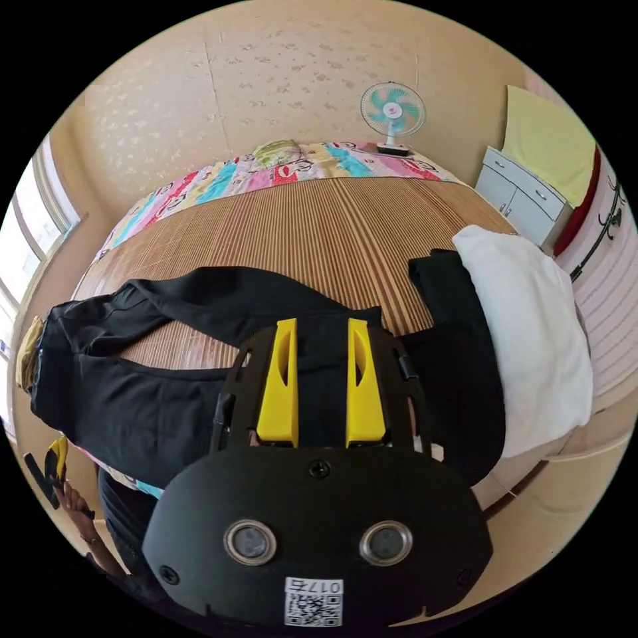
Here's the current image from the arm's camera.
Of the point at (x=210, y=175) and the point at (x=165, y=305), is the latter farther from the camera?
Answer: no
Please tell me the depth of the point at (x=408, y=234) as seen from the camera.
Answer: Maybe 426 millimetres.
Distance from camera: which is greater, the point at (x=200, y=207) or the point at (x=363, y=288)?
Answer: The point at (x=200, y=207), it's more distant.
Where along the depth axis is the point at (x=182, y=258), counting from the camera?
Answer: Close to 460 millimetres.
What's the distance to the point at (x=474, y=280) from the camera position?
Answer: Roughly 254 millimetres.
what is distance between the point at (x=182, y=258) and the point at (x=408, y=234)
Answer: Looks like 656 millimetres.
